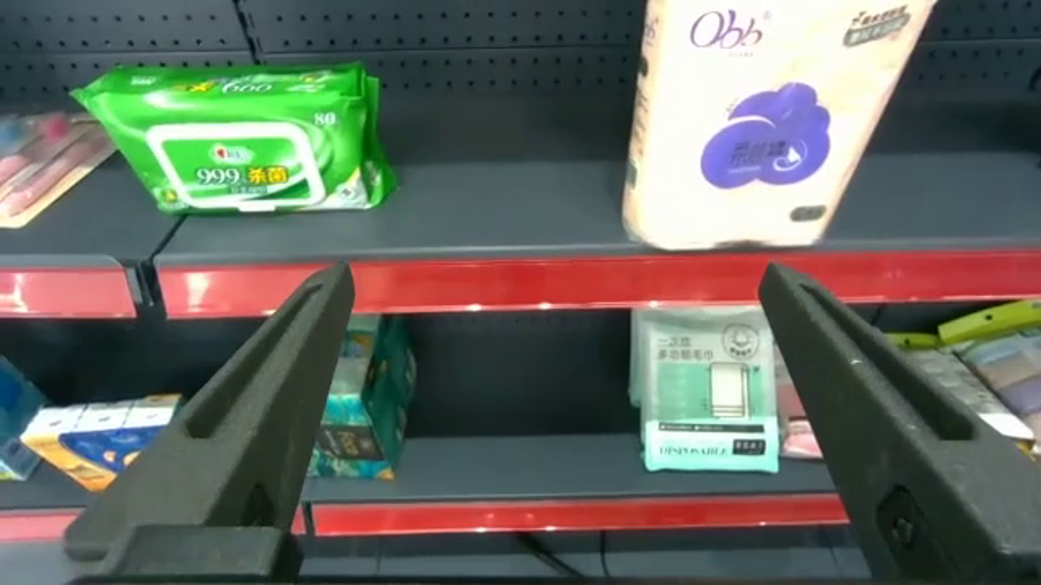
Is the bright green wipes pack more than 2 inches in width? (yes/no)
Yes

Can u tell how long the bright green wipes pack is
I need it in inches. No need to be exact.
~7 inches

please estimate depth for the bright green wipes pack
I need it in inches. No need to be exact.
~15 inches

